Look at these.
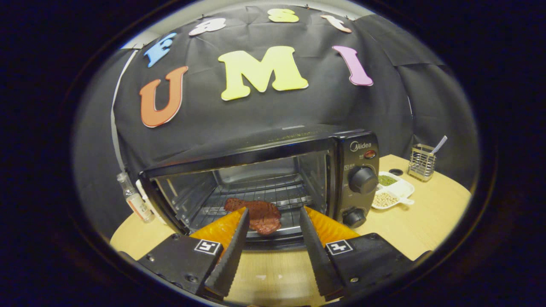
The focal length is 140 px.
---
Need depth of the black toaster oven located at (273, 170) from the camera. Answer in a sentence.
Seen from the camera, the black toaster oven located at (273, 170) lies at a depth of 14.2 inches.

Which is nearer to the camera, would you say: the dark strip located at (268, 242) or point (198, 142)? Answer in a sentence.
Depth-wise, of the dark strip located at (268, 242) and point (198, 142), the nearer is the dark strip located at (268, 242).

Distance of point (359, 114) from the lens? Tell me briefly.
The camera sees point (359, 114) at a depth of 20.1 inches.

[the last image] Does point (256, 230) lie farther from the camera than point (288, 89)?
No

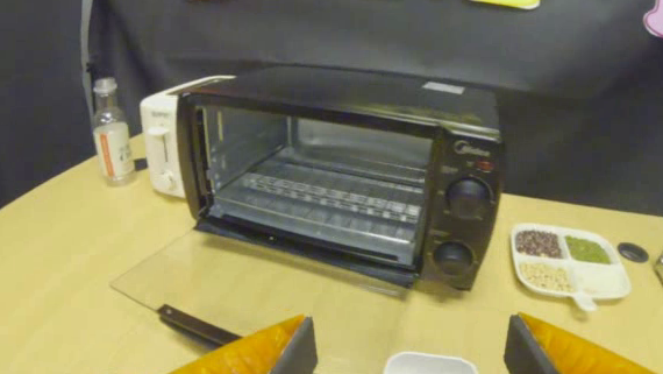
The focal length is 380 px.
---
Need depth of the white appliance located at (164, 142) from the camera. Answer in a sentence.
The image puts the white appliance located at (164, 142) at a depth of 19.3 inches.

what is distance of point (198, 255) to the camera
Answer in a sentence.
The estimated depth of point (198, 255) from the camera is 16.8 inches.

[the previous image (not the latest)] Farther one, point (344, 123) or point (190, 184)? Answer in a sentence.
Of point (344, 123) and point (190, 184), the more distant from the viewpoint is point (344, 123).

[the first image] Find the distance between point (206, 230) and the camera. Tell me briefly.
In camera coordinates, point (206, 230) has a depth of 3.5 inches.

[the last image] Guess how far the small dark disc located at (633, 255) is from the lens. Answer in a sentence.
The camera is separated from the small dark disc located at (633, 255) by 15.3 inches.

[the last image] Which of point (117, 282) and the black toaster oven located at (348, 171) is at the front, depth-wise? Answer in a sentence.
Of point (117, 282) and the black toaster oven located at (348, 171), the shallower in depth is point (117, 282).

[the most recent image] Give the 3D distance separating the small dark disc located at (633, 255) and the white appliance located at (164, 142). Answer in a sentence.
The distance of the small dark disc located at (633, 255) from the white appliance located at (164, 142) is about 27.1 inches.

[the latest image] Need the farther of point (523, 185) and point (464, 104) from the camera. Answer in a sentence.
Between point (523, 185) and point (464, 104), the object deeper in the scene is point (523, 185).

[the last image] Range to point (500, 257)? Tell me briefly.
Point (500, 257) lies at roughly 16.5 inches from the camera.

